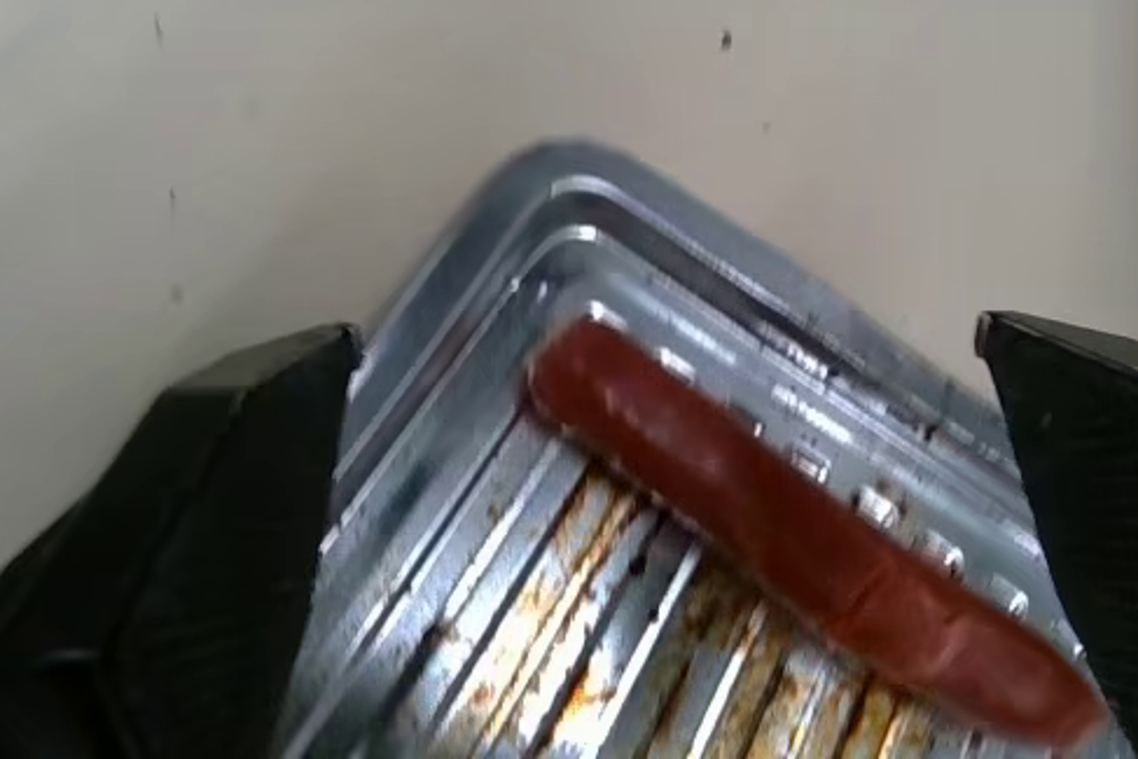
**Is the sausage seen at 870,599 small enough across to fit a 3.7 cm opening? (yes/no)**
yes

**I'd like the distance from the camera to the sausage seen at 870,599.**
14.4 cm

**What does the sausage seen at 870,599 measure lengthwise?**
11.2 cm

